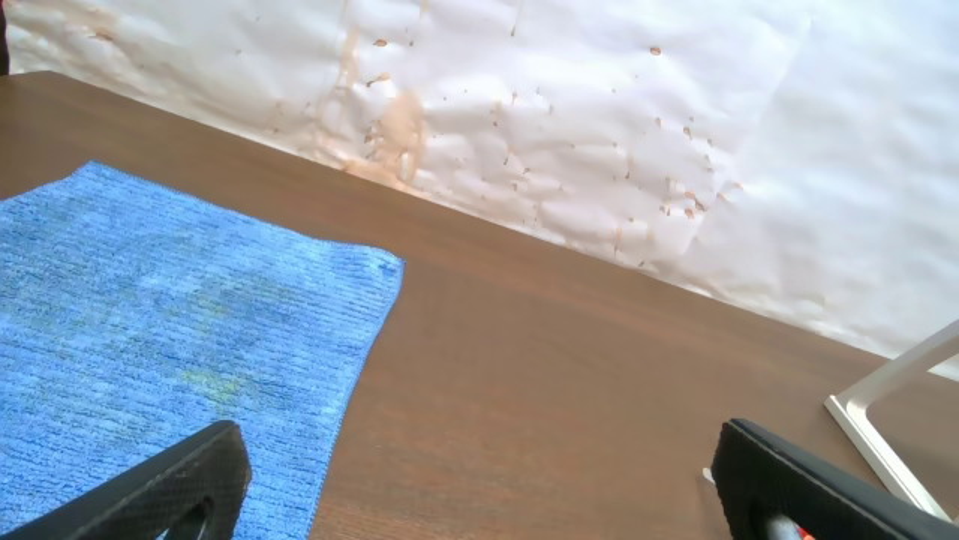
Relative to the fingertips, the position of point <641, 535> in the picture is lower.
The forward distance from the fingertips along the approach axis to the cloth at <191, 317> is 19.1 centimeters.
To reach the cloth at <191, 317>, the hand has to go left.
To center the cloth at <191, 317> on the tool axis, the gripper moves 19.8 centimeters left and 9.7 centimeters down.
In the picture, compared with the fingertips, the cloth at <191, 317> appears higher.
